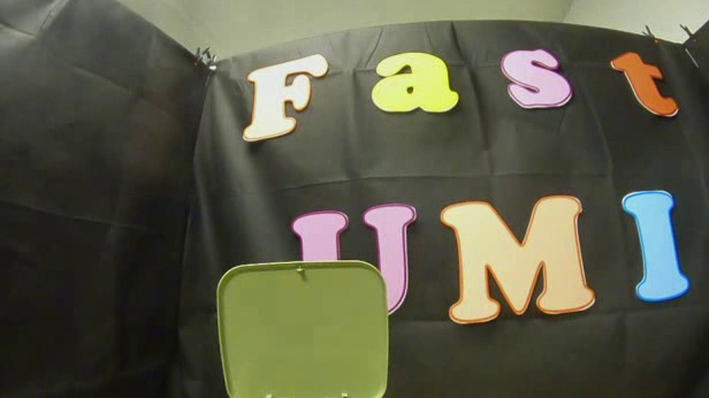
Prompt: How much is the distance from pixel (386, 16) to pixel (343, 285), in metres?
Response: 1.261

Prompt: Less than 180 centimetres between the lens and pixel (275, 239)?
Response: Yes.

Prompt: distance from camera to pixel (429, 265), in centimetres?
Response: 77.8

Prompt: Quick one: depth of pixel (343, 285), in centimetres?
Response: 37.5

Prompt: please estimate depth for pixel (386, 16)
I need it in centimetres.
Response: 123.7

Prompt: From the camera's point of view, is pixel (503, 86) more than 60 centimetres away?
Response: Yes.

